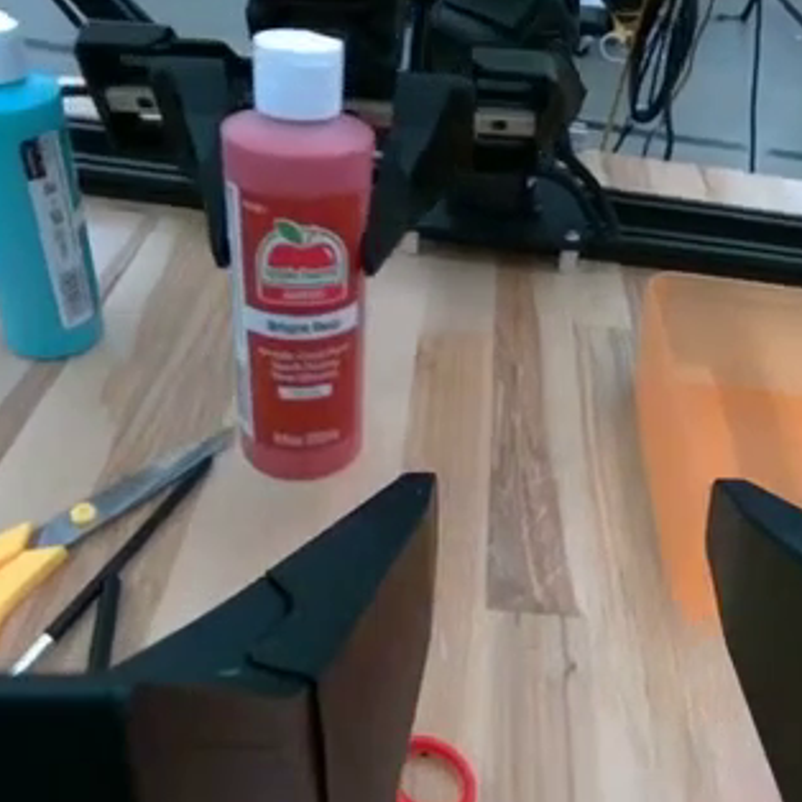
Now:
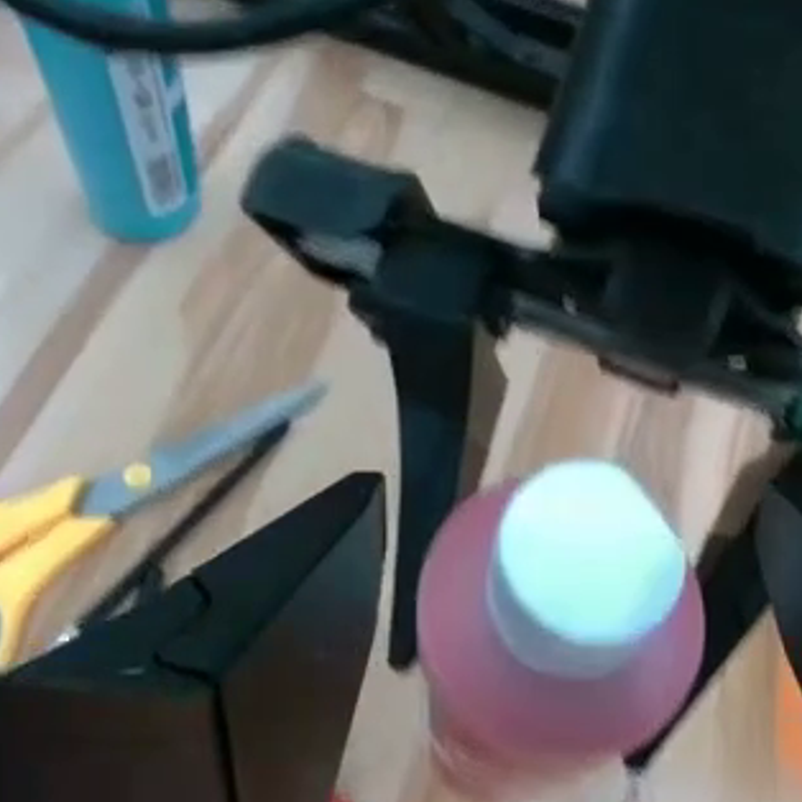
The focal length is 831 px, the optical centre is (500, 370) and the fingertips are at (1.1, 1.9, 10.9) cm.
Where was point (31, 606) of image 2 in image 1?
[1, 625]
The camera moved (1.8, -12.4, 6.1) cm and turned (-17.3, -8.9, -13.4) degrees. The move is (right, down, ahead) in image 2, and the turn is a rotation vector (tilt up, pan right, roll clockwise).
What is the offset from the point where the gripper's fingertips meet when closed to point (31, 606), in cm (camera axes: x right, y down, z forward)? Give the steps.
Match in image 1: (1, 625)
Lens distortion: small
Corrected for the turn = (1, 625) rotated by (17.3, 8.9, 13.4) degrees = (160, 264)
Shift in y = 264 − 606 = -342 px
Pixels from centre = 264 − 370 = -106 px
Depth = (focal length × move down − pixels from centre × move ahead) / shift = (831 × (-12.4) − (-106) × 6.1) / (-342) = (-10304.4 − (-646.6)) / (-342) = -9657.8 / (-342) = 28.2 cm
Right of the camera ≈ -16.1 cm
Down from the camera ≈ 8.1 cm
From the fingertips = (right, down, depth) − fingertips = (-16.1, 8.1, 28.2) − (1.1, 1.9, 10.9) = (-17.2, 6.2, 17.3) cm
Between the fingers? no
